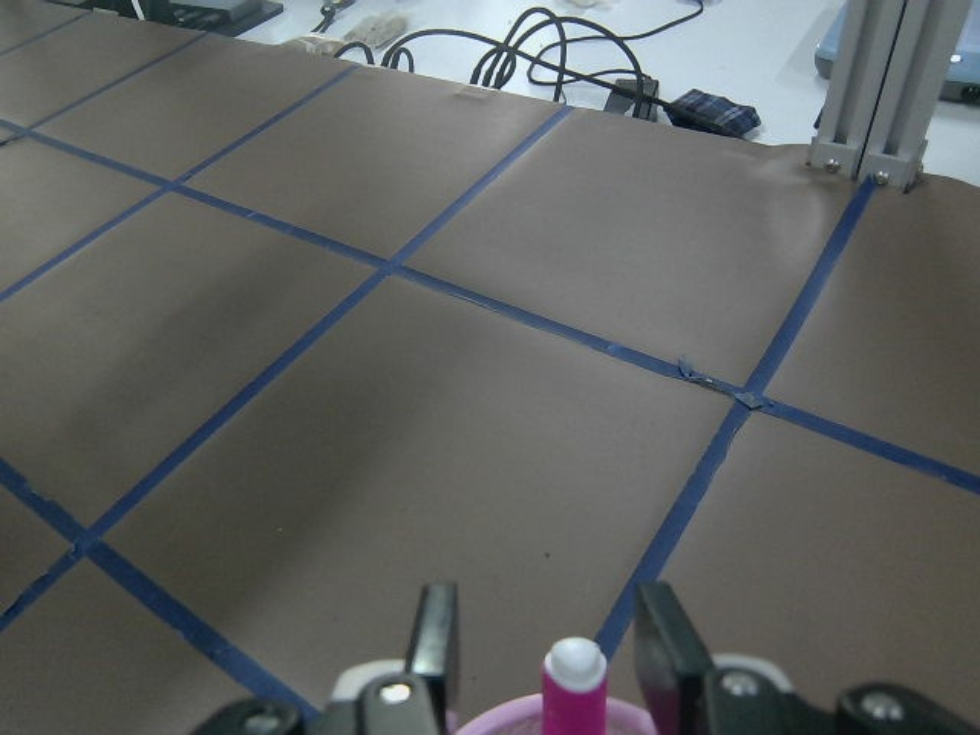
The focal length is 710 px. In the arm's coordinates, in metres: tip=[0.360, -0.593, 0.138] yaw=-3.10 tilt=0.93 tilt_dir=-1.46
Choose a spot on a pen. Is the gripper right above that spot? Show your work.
Pen: pixel (573, 680)
Spot straight below the gripper: (548, 647)
Offset right in the image ≈ 0.006 m
Offset up in the image ≈ -0.008 m
Image right, in the arm's axes = (cos(yaw), sin(yaw)) = (cos(-3.10), sin(-3.10)) = (-0.999, -0.042)
Image up, in the arm's axes = (-sin(yaw), cos(yaw)) = (0.042, -0.999)
Move = offset right × image right + offset up × image up = 0.006 × (-0.999, -0.042) + (-0.008) × (0.042, -0.999) = (-0.006, 0.008) m
New position = tip + move = (0.360, -0.593) + (-0.006, 0.008) = (0.354, -0.585) m
Length of the move = √((-0.006)² + 0.008²) = 0.010 m
Lined up (within 0.02 m)? 0.010 < 0.02, so yes
